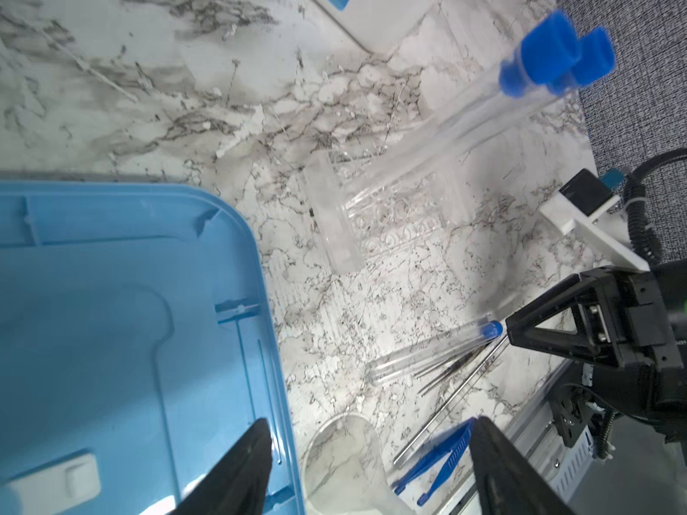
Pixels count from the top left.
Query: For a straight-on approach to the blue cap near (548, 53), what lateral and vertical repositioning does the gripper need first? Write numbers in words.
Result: Two inches to the right, four inches up.
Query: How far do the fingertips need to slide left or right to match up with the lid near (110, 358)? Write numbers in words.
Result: Five inches to the left.
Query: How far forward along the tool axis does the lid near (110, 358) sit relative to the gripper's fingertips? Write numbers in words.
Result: Two inches.
